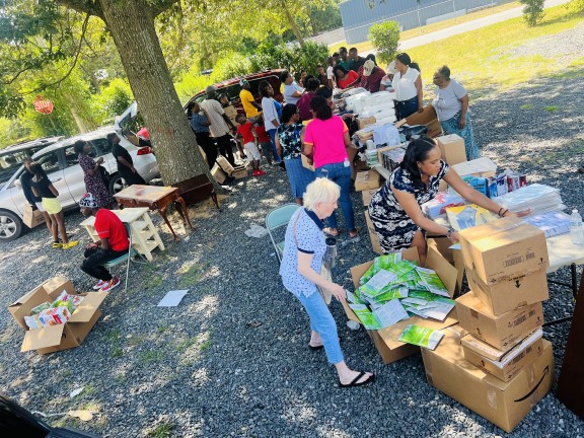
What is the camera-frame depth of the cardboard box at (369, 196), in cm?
559.8
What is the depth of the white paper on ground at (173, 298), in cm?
536.3
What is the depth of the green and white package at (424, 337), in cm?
310.4
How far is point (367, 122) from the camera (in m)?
6.34
